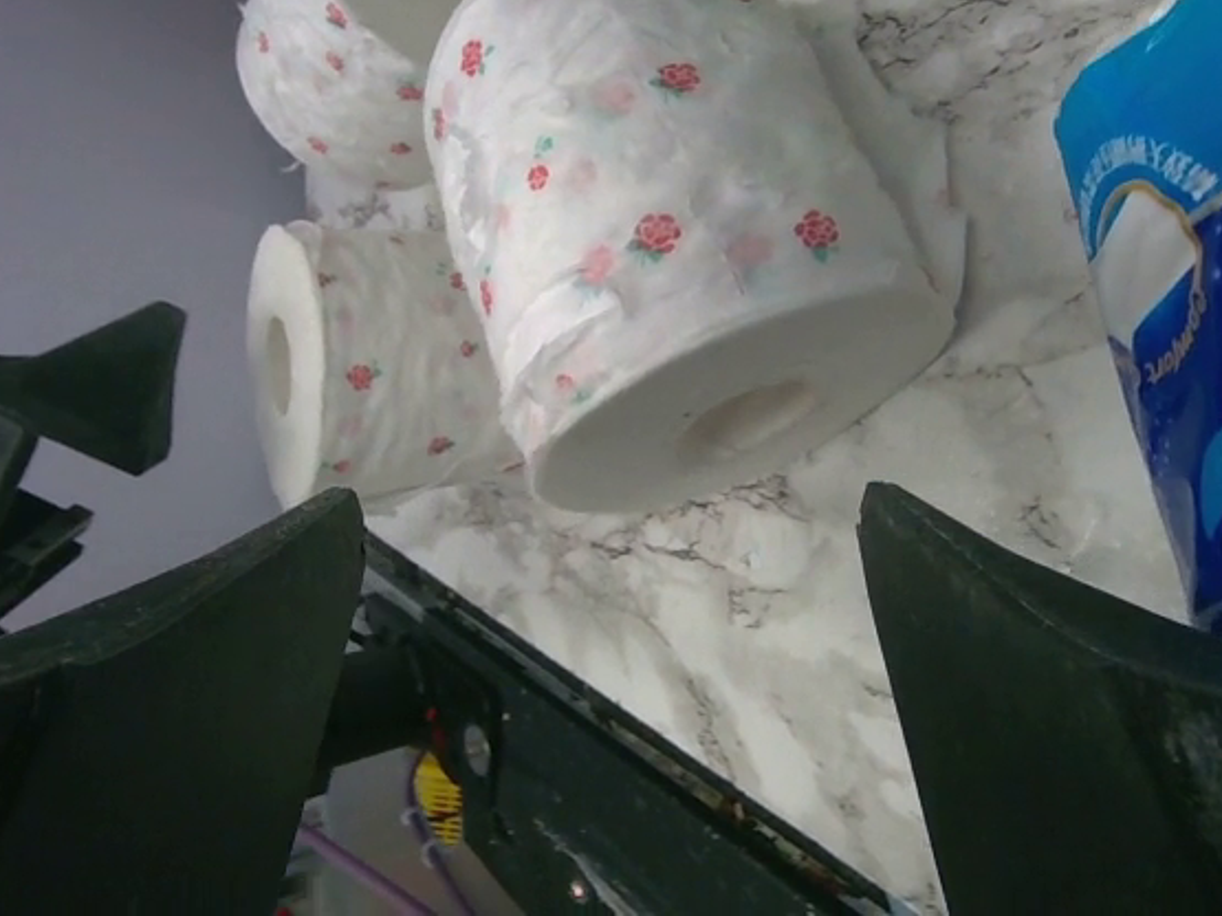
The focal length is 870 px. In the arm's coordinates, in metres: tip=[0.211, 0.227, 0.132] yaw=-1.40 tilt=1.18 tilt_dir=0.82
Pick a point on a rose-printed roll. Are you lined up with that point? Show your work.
Rose-printed roll: pixel (685, 254)
Going straight down, the gripper lands at: (1007, 453)
Gap right in the image ≈ -0.012 m
Gap up in the image ≈ 0.046 m
Image right, in the arm's axes = (cos(yaw), sin(yaw)) = (cos(-1.40), sin(-1.40)) = (0.170, -0.985)
Image up, in the arm's axes = (-sin(yaw), cos(yaw)) = (0.985, 0.170)
Move = gap right · image right + gap up · image up = -0.012 · (0.170, -0.985) + 0.046 · (0.985, 0.170) = (0.043, 0.020) m
Target = tip + move = (0.211, 0.227) + (0.043, 0.020) = (0.254, 0.247) m
Length of the move = √(0.043² + 0.020²) = 0.047 m
Lined up (within 0.02 m)? 0.047 ≥ 0.02, so no
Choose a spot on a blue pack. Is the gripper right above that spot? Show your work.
Blue pack: pixel (1198, 133)
Going straight down, the gripper lands at: (1007, 453)
Gap right in the image ≈ 0.085 m
Gap up in the image ≈ 0.048 m
Image right, in the arm's axes = (cos(yaw), sin(yaw)) = (cos(-1.40), sin(-1.40)) = (0.170, -0.985)
Image up, in the arm's axes = (-sin(yaw), cos(yaw)) = (0.985, 0.170)
Move = gap right · image right + gap up · image up = 0.085 · (0.170, -0.985) + 0.048 · (0.985, 0.170) = (0.062, -0.076) m
Target = tip + move = (0.211, 0.227) + (0.062, -0.076) = (0.273, 0.151) m
Length of the move = √(0.062² + (-0.076)²) = 0.098 m
Lined up (within 0.02 m)? 0.098 ≥ 0.02, so no
